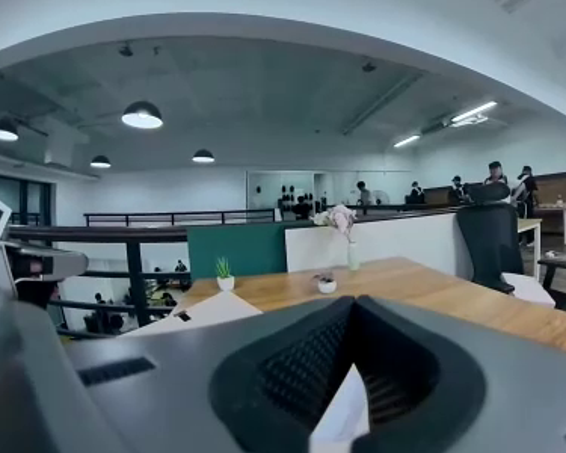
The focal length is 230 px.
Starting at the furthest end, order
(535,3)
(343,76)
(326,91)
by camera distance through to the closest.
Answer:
(326,91), (343,76), (535,3)

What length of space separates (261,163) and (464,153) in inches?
218.43

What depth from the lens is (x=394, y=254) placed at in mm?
1131

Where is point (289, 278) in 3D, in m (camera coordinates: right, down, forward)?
(0.021, 0.222, 1.001)

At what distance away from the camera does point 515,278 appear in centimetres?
91.5

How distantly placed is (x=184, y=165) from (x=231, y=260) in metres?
5.870

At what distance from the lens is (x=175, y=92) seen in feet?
14.456

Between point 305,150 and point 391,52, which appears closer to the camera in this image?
point 391,52

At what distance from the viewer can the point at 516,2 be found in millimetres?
883

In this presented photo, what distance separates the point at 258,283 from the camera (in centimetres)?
98.1

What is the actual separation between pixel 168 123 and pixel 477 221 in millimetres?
7128

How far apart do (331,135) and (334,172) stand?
1.119 m

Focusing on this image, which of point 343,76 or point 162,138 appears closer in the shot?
point 343,76

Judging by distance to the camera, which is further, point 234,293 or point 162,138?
point 162,138

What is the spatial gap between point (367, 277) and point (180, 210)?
6.239m

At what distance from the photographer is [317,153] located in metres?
6.174

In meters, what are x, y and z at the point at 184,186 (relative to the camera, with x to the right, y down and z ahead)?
(-2.661, -0.991, 6.225)

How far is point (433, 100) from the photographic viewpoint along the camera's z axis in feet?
12.471

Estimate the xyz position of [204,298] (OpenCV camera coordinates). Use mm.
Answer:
(-286, 257, 852)

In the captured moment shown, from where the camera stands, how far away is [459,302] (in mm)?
535

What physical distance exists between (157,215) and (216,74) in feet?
12.974

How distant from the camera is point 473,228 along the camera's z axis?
3.565 feet

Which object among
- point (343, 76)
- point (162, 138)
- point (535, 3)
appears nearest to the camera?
point (535, 3)
